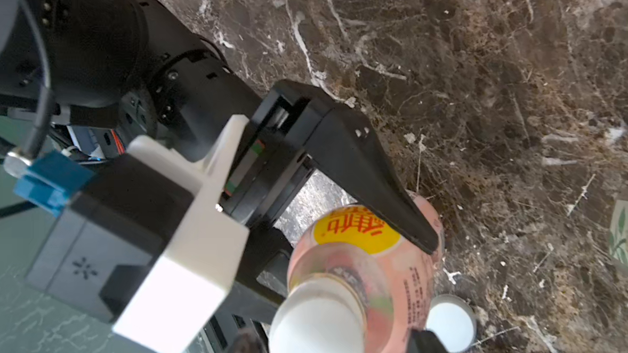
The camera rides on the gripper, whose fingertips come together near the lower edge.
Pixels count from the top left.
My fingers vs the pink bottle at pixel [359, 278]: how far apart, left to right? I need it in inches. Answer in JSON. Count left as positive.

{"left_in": -0.3}

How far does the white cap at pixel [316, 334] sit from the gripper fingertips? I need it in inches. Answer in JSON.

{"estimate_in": 0.7}

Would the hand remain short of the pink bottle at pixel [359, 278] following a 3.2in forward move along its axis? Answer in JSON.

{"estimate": false}

